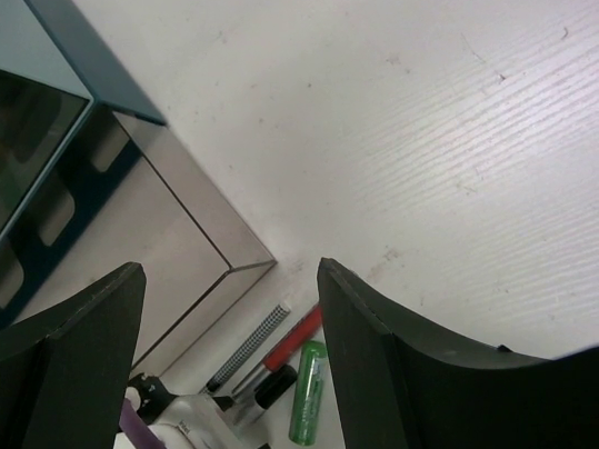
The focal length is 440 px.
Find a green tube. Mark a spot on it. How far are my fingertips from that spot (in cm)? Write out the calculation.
Where the fingertips would meet: at (230, 270), depth ~ 14.9 cm
Green tube: at (307, 393), depth ~ 29.6 cm
Forward = object depth - fingertip depth = 29.6 - 14.9 = 14.7 cm
Right of the fingertips ~ 4.7 cm
Down from the fingertips ~ 10.3 cm
Straight-line distance = sqrt(forward**2 + right**2 + down**2) = sqrt(14.7**2 + 4.7**2 + 10.3**2) = 18.6 cm
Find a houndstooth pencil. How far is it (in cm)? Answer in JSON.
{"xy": [249, 349], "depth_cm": 33.1}
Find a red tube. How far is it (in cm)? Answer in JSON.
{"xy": [293, 338], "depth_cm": 30.7}
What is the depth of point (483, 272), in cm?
26.0
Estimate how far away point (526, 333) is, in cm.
24.8
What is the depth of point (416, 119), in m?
0.284
